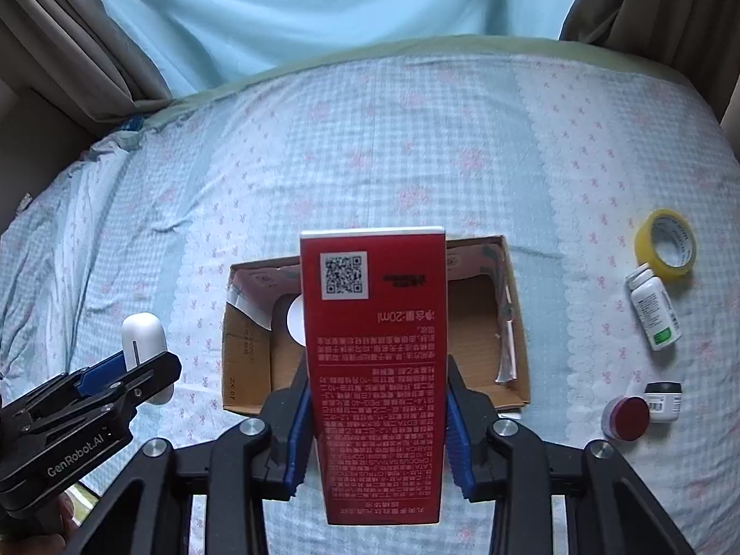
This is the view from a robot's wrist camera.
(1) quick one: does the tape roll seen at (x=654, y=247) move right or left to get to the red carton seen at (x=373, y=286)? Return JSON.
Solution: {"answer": "left"}
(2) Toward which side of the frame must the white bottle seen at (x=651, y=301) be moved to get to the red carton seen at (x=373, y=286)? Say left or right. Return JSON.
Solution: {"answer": "left"}
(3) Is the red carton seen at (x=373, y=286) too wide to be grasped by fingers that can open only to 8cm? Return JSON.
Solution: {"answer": false}
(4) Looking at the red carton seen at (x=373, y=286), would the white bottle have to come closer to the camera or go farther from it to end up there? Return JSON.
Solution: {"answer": "closer"}
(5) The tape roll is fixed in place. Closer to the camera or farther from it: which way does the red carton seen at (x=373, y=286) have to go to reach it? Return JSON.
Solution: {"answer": "farther"}
